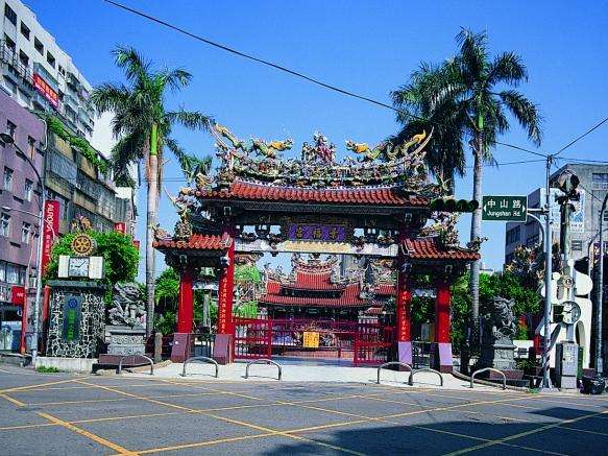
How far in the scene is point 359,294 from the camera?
166 feet

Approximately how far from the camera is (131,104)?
1338 inches

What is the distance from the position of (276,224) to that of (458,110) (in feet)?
42.9

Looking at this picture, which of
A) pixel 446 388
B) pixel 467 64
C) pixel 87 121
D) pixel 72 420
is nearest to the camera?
pixel 72 420

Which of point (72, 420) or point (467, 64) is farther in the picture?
point (467, 64)

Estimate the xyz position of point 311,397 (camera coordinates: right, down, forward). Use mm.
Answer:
(178, 4122, 16828)

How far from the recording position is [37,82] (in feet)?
191

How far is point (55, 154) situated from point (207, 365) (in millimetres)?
34718

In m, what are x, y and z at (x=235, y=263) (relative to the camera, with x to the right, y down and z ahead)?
(-2.71, 1.40, 27.16)

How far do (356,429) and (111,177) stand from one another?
211 ft

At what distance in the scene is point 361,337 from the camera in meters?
29.6

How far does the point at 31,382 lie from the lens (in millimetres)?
18256

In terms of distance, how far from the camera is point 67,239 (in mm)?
42200

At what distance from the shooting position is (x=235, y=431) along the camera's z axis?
36.6 ft

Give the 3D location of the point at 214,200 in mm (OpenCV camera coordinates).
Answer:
(-3287, -994, 25291)

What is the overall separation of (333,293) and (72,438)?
41.3 meters

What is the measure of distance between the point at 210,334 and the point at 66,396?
458 inches

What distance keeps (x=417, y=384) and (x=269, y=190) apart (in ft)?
31.0

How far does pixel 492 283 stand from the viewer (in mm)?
43589

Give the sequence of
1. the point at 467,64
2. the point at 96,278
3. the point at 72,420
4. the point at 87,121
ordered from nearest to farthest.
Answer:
1. the point at 72,420
2. the point at 96,278
3. the point at 467,64
4. the point at 87,121

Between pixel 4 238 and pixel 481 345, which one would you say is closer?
pixel 481 345

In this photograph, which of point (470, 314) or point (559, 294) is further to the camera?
point (470, 314)

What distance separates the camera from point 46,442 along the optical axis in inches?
378
